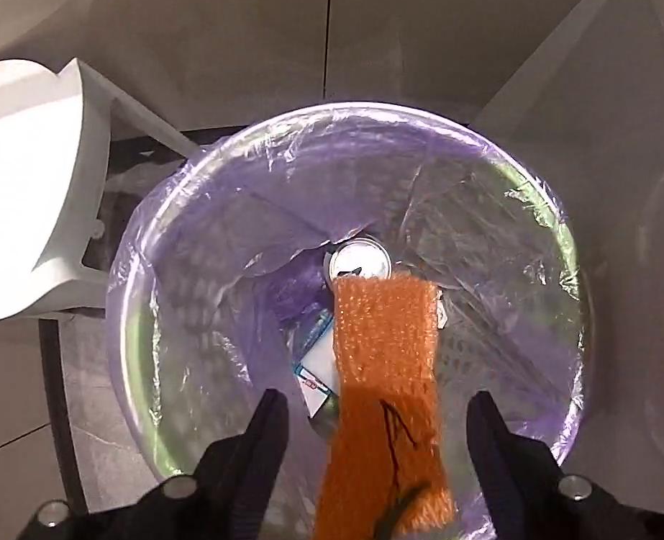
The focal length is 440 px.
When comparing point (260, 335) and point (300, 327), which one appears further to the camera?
point (300, 327)

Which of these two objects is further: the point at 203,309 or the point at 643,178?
the point at 203,309

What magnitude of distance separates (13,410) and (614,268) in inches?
31.60

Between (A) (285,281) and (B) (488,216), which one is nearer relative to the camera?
(B) (488,216)

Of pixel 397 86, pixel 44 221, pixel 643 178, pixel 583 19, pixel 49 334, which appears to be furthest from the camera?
pixel 49 334

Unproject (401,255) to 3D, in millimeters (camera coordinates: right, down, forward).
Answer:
(62, -14, 398)

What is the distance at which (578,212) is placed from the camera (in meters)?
0.256

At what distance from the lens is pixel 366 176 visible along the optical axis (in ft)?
0.890

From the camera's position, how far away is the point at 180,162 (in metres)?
0.787

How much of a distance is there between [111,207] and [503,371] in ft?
2.525

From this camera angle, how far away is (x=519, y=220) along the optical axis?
244mm

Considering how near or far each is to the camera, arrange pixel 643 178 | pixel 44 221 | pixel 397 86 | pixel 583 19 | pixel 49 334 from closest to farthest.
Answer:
1. pixel 643 178
2. pixel 583 19
3. pixel 44 221
4. pixel 397 86
5. pixel 49 334

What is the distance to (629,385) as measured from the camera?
19.4cm

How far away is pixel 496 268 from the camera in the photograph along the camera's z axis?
28.7cm

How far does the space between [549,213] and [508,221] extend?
0.098 ft

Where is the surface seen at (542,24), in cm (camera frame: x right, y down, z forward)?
(22.0, -27.4, 39.1)

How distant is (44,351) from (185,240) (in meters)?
0.662

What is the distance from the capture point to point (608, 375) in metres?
0.215

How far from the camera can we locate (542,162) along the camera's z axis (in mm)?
307

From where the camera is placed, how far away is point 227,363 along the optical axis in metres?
0.304

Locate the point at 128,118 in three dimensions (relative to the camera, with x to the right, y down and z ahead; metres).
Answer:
(-0.265, -0.196, 0.506)

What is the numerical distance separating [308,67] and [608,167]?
40.8 centimetres
